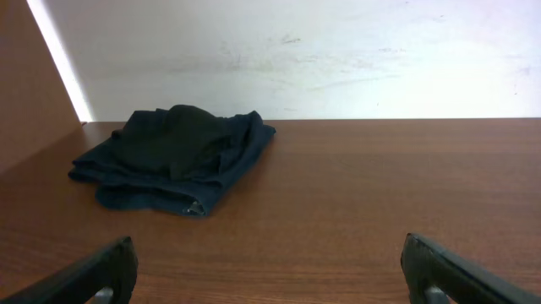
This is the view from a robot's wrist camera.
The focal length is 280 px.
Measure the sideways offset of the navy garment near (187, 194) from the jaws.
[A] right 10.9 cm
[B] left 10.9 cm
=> [B] left 10.9 cm
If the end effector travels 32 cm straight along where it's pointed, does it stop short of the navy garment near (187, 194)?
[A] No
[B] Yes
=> [A] No
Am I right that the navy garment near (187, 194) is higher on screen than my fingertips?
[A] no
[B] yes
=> [B] yes
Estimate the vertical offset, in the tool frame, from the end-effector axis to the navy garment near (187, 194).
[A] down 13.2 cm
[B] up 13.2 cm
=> [A] down 13.2 cm
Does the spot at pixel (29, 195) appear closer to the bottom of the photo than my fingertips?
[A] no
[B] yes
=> [A] no
